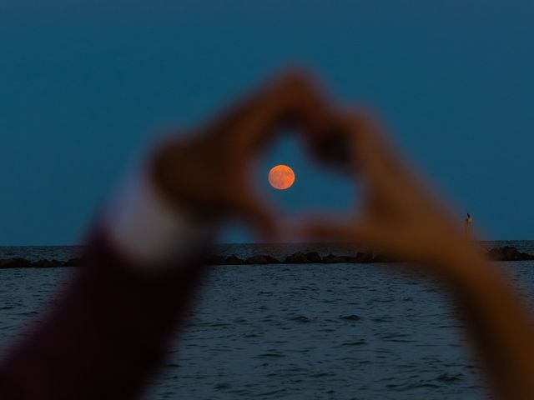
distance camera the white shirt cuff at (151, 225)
About 987 mm

